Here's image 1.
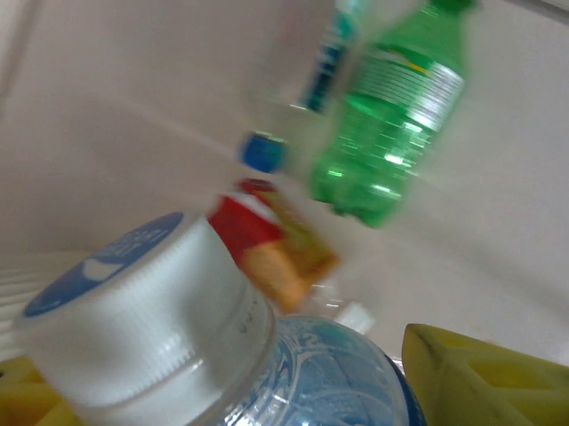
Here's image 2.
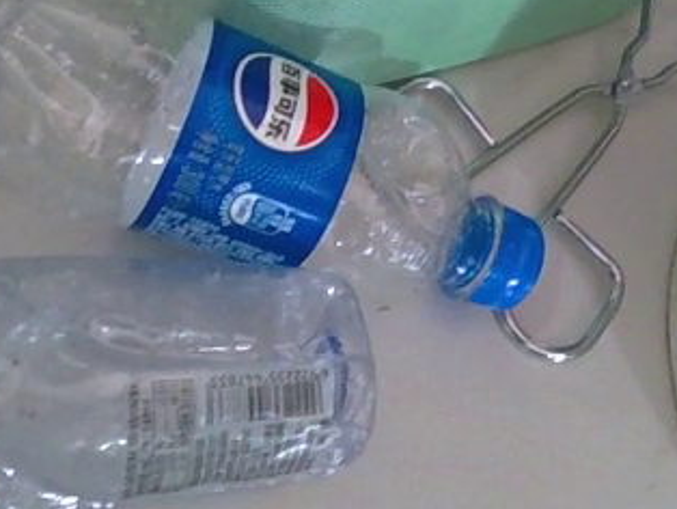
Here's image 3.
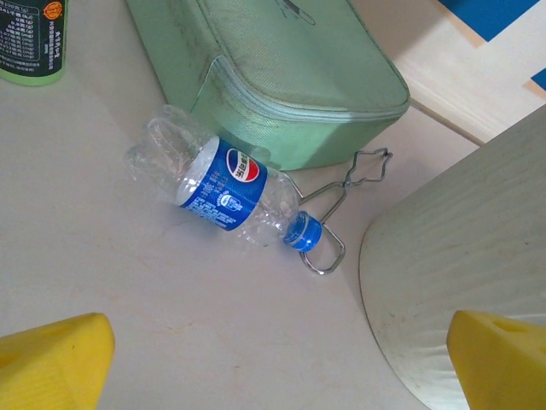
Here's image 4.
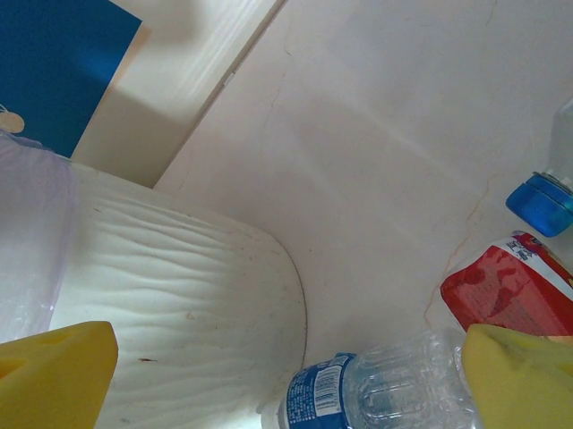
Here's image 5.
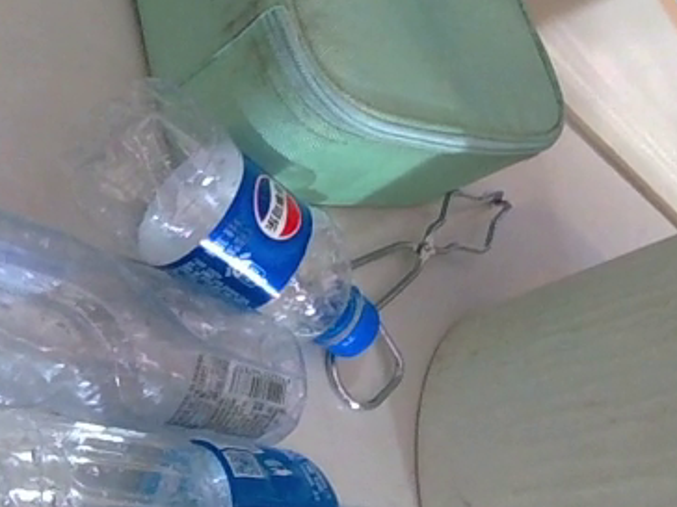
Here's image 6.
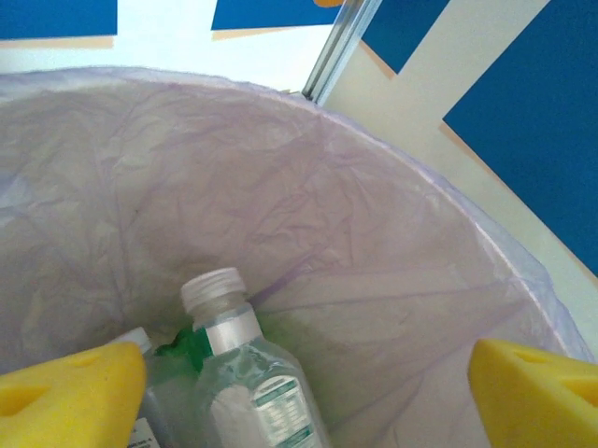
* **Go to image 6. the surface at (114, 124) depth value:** 15.2 cm
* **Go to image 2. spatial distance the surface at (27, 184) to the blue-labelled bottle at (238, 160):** 4.8 cm
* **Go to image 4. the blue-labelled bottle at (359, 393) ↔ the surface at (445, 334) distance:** 6.5 cm
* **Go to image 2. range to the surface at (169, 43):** 18.9 cm
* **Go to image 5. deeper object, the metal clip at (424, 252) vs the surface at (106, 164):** the metal clip at (424, 252)
